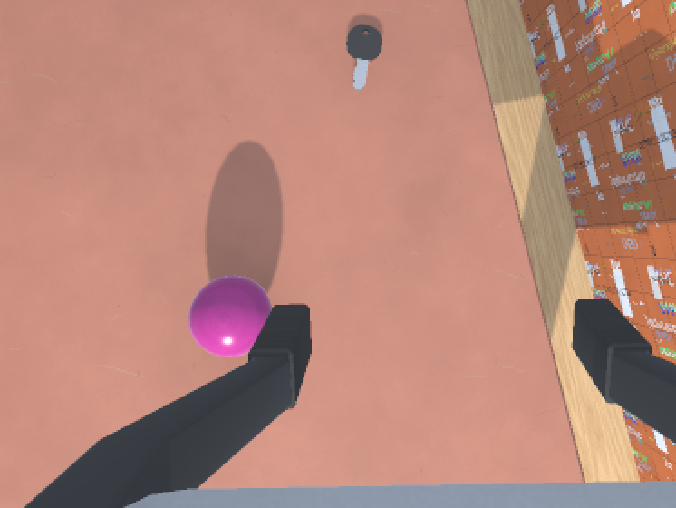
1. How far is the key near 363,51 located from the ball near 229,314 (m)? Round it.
0.17 m.
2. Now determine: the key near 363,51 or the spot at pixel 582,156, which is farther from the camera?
The spot at pixel 582,156.
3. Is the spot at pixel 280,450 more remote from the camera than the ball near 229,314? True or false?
True.
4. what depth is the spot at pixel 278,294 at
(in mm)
333 mm.
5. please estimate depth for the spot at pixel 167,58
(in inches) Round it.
13 in.
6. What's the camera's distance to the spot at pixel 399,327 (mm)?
332 mm.
